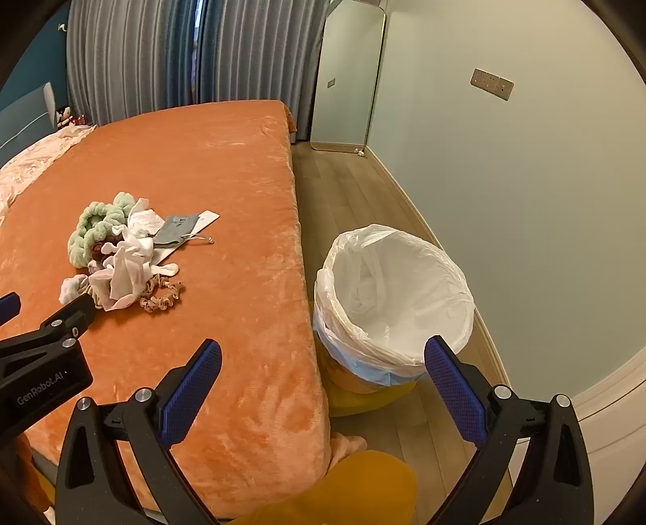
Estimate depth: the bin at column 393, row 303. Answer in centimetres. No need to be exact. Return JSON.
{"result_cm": 53}
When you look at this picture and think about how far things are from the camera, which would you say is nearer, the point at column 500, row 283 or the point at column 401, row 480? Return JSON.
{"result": "point at column 401, row 480"}
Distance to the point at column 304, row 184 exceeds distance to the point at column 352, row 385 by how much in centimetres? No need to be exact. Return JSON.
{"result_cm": 104}
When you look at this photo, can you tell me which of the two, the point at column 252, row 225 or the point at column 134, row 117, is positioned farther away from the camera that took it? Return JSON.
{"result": "point at column 134, row 117"}
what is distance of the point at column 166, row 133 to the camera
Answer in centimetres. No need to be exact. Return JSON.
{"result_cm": 79}
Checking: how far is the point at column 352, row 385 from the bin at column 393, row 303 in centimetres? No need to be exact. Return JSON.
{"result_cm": 19}
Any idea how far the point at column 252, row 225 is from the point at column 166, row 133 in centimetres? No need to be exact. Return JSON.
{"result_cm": 81}
